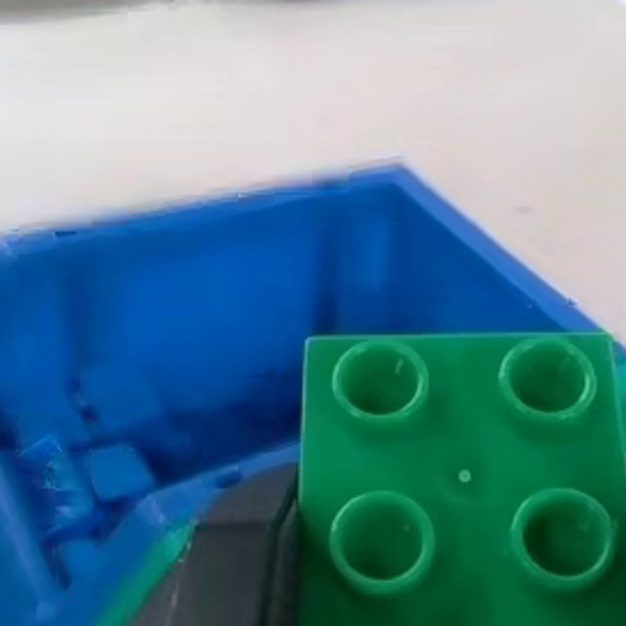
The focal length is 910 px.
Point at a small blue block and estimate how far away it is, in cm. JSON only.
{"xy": [118, 473], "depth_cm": 26.0}
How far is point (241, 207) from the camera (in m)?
0.30
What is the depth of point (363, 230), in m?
0.33
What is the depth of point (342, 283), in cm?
33.3
